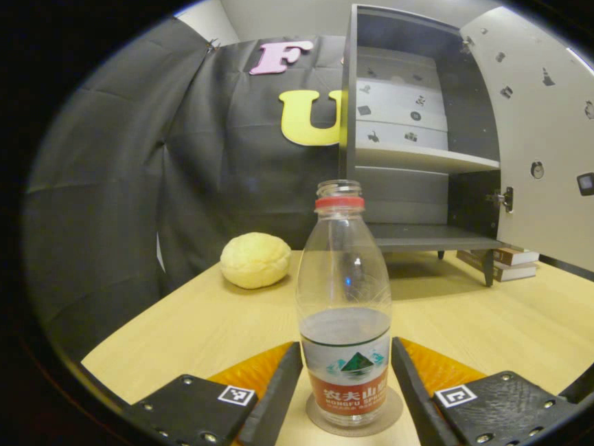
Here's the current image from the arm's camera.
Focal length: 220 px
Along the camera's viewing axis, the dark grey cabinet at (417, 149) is 34 centimeters out.
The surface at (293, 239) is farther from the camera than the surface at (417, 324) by 50 centimeters.
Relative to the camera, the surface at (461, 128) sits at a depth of 46 centimeters.
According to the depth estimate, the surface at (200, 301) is 42 centimeters from the camera.
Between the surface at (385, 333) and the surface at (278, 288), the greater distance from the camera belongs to the surface at (278, 288).
